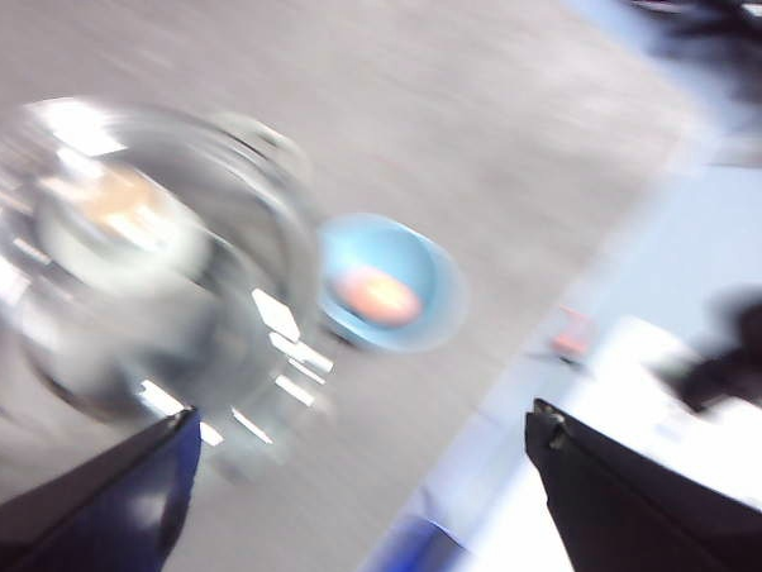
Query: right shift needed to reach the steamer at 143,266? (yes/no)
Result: No
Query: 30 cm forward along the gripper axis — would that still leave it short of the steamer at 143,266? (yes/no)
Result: No
